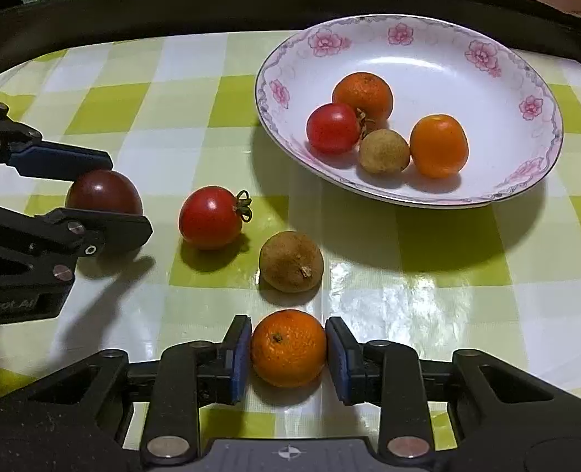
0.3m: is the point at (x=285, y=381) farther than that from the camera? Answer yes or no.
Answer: No
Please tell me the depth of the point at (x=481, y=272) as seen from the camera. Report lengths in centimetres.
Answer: Estimated at 18.6cm.
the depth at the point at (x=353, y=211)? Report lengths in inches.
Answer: 8.4in.
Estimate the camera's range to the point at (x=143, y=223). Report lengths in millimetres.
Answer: It's 186mm away.
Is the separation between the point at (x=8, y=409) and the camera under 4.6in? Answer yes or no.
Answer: Yes
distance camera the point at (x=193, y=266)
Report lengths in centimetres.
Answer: It's roughly 19.9cm from the lens.
